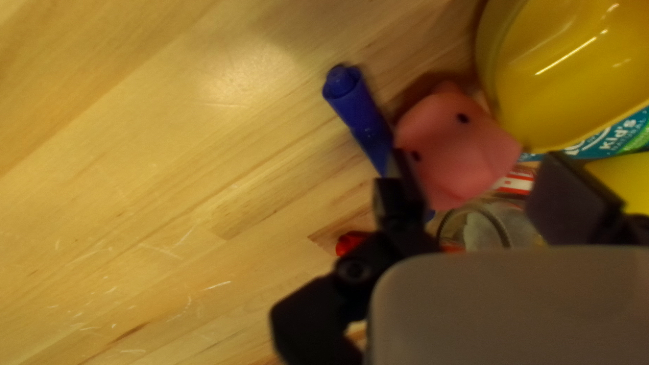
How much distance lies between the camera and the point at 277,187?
7.73 inches

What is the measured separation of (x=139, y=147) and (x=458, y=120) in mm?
135

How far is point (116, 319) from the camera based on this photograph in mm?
254

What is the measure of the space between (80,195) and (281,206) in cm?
9.9

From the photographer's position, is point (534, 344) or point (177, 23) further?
point (177, 23)

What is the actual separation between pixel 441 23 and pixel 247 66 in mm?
82

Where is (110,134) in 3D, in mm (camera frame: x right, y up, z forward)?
(-89, 19, 151)

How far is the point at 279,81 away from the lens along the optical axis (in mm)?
152

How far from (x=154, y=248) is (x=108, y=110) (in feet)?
0.31

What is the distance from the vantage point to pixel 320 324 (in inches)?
3.57

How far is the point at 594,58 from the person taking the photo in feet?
0.54

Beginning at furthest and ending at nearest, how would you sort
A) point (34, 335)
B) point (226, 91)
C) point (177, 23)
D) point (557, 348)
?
point (34, 335) > point (226, 91) > point (177, 23) > point (557, 348)

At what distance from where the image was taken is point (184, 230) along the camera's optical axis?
0.20 meters

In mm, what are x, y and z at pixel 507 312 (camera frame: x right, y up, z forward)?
(34, -24, 65)

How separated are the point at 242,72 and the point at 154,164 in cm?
6.2

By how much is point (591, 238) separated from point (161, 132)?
163mm

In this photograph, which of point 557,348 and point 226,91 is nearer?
point 557,348

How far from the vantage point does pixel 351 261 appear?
0.10 metres

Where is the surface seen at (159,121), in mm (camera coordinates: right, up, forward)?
(-68, 25, 152)

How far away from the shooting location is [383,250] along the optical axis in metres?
0.11

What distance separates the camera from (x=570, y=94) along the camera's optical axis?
0.17 metres

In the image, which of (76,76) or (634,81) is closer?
(76,76)

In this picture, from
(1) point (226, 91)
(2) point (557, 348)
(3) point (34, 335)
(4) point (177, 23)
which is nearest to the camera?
(2) point (557, 348)
